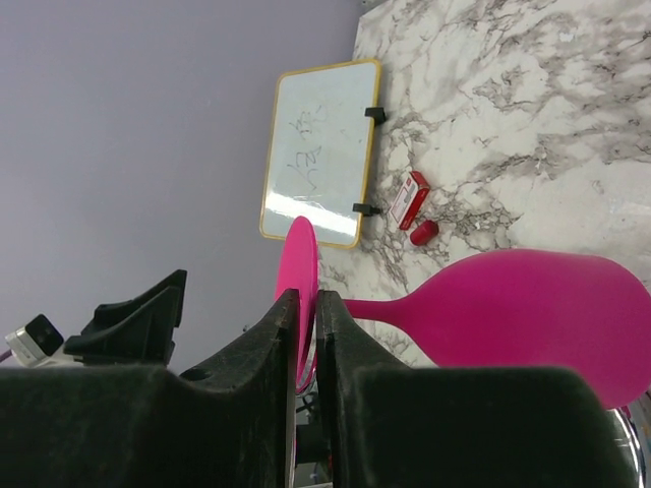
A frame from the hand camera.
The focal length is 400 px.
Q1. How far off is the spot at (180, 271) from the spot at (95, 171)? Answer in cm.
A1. roughly 38.7 cm

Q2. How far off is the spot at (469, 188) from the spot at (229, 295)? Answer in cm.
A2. roughly 60.0 cm

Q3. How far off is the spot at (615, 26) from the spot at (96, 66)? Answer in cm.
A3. roughly 74.7 cm

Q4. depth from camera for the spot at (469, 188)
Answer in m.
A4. Depth: 0.428 m.

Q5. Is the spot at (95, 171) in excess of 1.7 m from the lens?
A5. No

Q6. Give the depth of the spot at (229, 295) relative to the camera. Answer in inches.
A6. 34.3 in from the camera.

